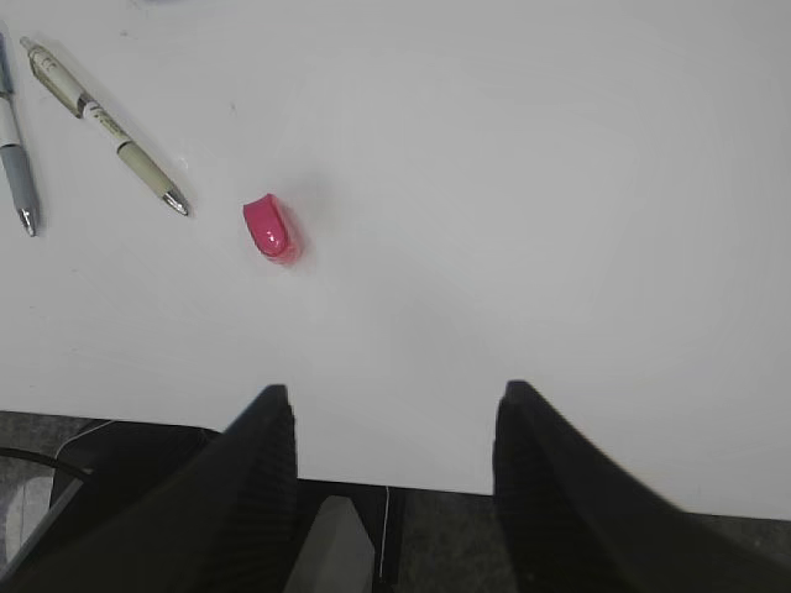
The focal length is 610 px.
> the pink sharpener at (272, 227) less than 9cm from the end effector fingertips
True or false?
False
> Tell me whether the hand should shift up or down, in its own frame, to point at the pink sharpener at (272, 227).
Down
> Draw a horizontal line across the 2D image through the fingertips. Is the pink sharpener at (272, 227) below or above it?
Above
